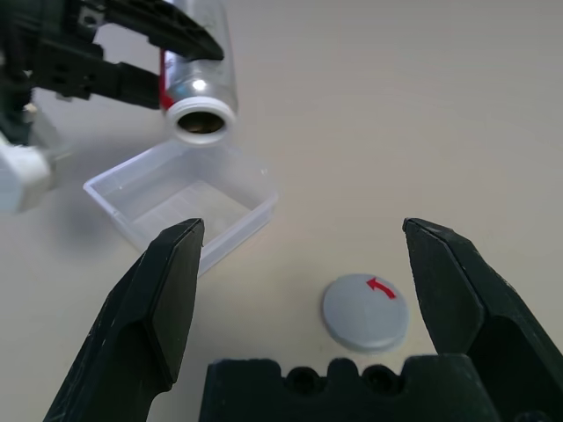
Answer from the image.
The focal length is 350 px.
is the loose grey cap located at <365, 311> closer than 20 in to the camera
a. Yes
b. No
a

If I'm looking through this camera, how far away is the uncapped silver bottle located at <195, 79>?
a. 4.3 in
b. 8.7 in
b

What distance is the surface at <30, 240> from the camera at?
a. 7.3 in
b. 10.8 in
b

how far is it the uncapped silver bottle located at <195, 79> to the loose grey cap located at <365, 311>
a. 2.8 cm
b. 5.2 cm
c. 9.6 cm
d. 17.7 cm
d

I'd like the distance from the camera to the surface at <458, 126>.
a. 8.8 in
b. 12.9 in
b

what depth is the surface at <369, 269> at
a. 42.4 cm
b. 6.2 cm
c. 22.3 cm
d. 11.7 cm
c

